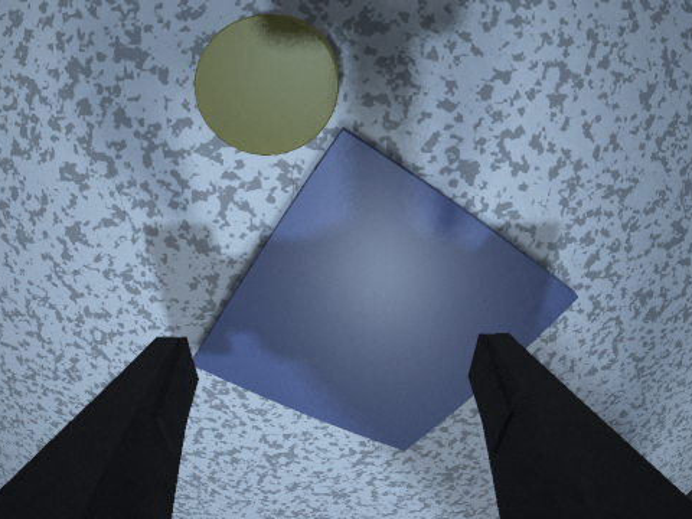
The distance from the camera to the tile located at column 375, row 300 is 0.139 m.
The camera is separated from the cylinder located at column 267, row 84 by 0.089 m.
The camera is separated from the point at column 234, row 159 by 0.118 m.
